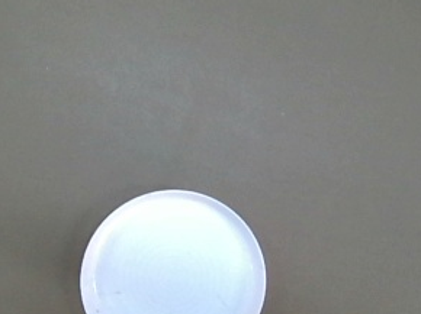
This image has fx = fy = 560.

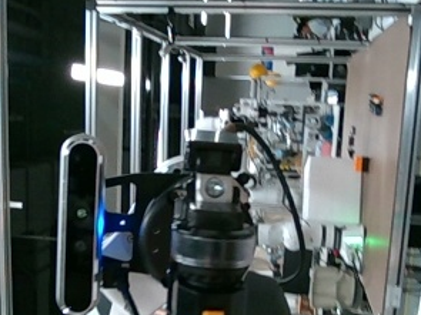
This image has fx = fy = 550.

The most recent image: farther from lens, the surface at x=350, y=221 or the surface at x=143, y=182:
The surface at x=350, y=221
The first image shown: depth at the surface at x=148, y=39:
57 centimetres
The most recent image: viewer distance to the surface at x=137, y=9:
207 centimetres
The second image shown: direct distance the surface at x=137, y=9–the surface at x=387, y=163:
115 centimetres
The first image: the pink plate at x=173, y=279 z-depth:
56 centimetres
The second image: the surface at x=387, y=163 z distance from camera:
224 centimetres
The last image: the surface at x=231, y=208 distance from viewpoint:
24 centimetres
